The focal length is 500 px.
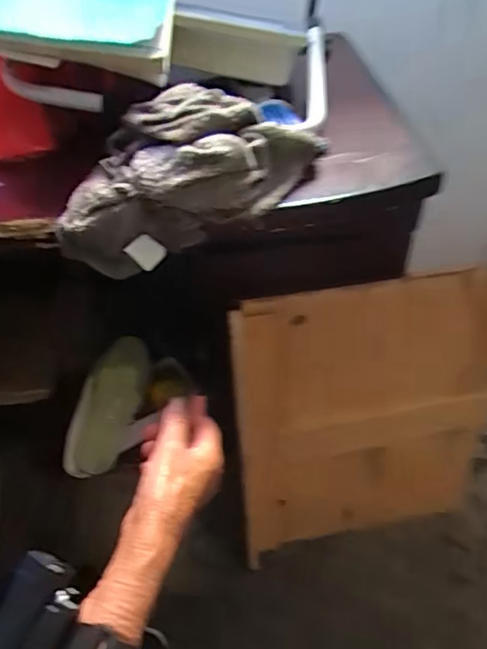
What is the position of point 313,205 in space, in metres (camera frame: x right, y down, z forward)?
(0.065, -0.110, 0.462)

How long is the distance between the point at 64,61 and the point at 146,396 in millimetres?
497

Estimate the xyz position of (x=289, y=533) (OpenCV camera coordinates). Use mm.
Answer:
(74, 331, 789)

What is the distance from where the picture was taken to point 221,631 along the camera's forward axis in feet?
2.45

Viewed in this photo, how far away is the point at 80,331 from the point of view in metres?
0.93

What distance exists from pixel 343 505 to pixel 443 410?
0.696ft

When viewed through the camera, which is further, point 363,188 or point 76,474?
point 76,474

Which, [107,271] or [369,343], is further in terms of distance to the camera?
[369,343]

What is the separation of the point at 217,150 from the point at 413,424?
0.50m

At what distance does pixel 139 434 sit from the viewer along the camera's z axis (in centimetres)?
80.5

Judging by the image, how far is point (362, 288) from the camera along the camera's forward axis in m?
0.57

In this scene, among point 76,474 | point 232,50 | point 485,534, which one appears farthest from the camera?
point 485,534

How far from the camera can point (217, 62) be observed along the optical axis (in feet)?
1.79

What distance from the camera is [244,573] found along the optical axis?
2.593 ft

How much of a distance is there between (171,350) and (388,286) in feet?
1.57

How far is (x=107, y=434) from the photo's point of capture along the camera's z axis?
2.465ft

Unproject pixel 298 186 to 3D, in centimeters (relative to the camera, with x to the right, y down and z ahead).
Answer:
(5.1, -12.7, 46.2)

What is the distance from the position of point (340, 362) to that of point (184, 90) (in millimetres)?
362

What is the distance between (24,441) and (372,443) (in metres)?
0.61

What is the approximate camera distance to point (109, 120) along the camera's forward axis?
1.607 ft

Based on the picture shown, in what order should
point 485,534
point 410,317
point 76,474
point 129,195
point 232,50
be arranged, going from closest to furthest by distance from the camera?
point 129,195 → point 232,50 → point 410,317 → point 76,474 → point 485,534

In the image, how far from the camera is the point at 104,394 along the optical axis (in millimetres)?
780

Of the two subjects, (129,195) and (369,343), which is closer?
(129,195)
